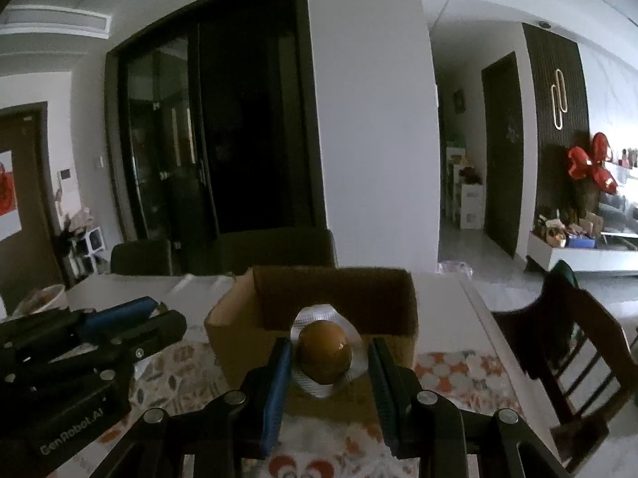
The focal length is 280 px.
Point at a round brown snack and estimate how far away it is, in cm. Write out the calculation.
Pixel: (324, 349)
Opposite edges: (324, 320), (324, 384)
Size in the image = 384 - 320 = 64 px
True size ≈ 2.7 cm
Distance = focal length × true size / size in the image = 280 × 2.7 / 64 = 11.8 cm
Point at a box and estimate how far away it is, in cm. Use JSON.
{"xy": [377, 300], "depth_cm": 38.9}
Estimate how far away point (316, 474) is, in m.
0.25
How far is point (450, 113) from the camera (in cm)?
343.1
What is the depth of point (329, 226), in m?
1.45
